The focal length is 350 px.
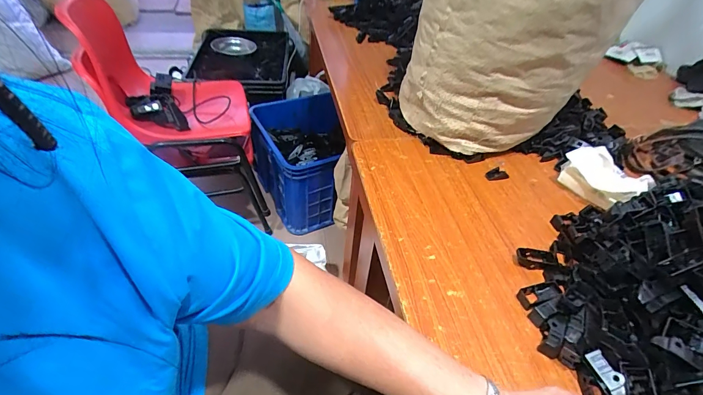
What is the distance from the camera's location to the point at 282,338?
32.3 cm

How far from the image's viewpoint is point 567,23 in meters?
0.48

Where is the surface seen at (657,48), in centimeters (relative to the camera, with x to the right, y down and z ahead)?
(94.7, -46.1, 109.7)

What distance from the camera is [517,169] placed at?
2.131 feet

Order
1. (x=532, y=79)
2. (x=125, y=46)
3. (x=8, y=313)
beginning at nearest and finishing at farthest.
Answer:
(x=8, y=313)
(x=532, y=79)
(x=125, y=46)

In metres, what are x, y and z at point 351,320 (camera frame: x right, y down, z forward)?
(0.000, 0.110, 0.315)

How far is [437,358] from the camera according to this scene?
0.31 meters

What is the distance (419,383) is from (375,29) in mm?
1044

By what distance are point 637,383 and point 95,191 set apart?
0.49 metres

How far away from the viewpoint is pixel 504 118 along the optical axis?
59.2cm

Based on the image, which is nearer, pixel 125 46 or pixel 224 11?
pixel 125 46

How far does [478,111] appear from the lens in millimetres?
591

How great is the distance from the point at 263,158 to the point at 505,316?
1006 millimetres

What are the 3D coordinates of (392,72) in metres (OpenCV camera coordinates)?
(0.105, -0.322, 0.914)

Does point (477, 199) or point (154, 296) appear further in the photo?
point (477, 199)

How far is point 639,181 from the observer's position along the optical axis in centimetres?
57.0

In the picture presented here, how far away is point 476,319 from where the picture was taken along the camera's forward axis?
42.0cm

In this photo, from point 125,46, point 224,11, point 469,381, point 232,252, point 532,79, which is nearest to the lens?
point 232,252

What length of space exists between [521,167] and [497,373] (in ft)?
1.32

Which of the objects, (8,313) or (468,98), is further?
(468,98)

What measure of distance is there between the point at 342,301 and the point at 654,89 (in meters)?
1.15

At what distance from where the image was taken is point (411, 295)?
438 mm

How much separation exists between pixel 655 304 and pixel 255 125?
1.12m
